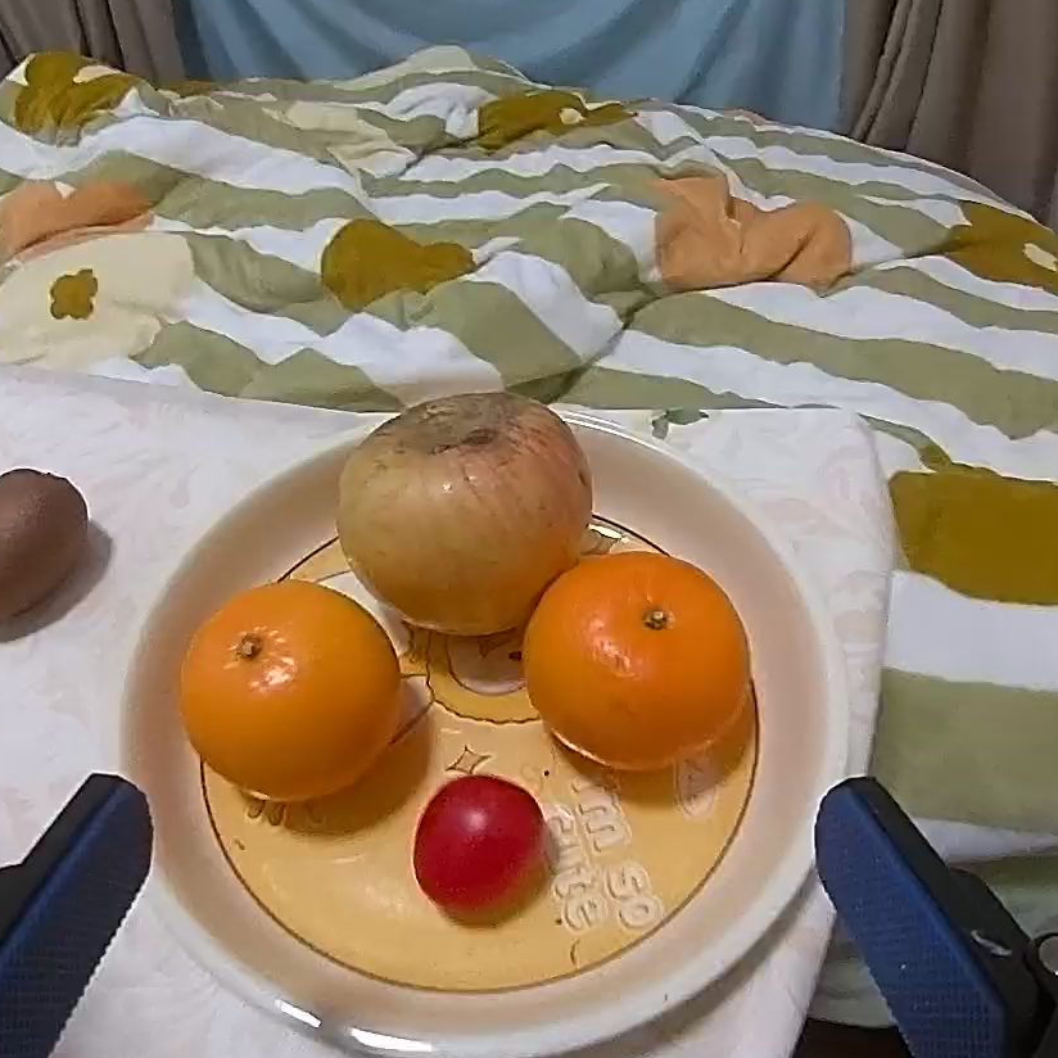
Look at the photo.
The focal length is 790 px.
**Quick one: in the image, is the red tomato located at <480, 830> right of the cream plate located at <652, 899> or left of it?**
left

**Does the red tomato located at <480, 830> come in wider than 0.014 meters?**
Yep.

